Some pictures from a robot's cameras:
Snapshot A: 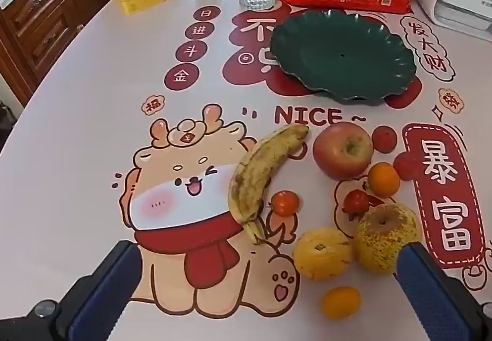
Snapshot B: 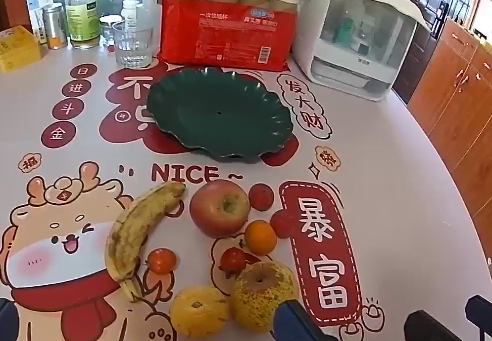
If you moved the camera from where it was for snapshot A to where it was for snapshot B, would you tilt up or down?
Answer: Up.
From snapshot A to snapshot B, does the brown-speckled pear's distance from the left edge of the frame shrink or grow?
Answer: Shrink.
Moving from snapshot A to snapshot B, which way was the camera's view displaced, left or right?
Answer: Right.
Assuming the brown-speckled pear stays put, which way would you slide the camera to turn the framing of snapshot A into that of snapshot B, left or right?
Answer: Right.
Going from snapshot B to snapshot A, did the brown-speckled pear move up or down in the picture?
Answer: Up.
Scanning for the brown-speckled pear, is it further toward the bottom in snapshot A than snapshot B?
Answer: No.
